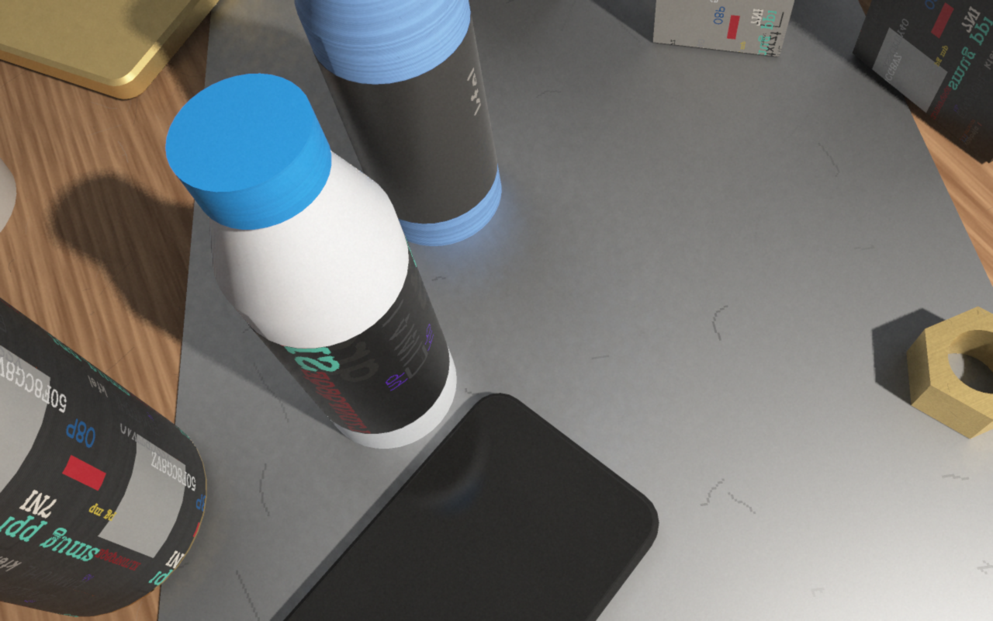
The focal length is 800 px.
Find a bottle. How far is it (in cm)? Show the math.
Location: (314, 259)
Edge pixels: (244, 319), (389, 200)
Span in pixels = sqrt((389 - 244)**2 + (319 - 200)**2) = 188 px
Actual span ~ 4.4 cm
Distance = focal length * actual span / span in pixels = 800 * 4.4 / 188 = 18.7 cm
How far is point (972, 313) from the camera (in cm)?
24.5
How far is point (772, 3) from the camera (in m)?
0.30
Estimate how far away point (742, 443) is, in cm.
25.1
